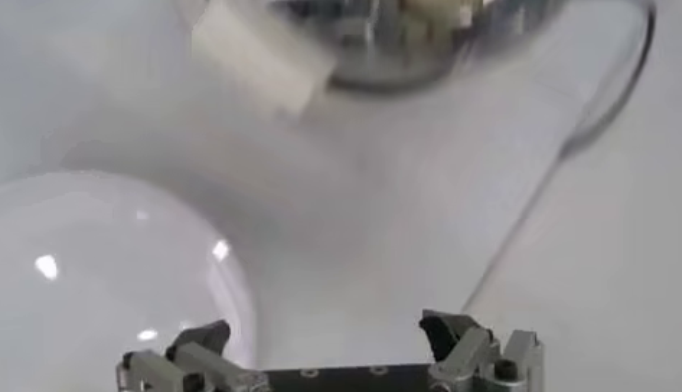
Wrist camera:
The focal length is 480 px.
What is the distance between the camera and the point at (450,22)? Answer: Depth: 373 mm.
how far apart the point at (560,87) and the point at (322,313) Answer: Close to 411 mm.
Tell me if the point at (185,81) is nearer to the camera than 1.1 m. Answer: Yes
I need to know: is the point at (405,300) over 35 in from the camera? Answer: No
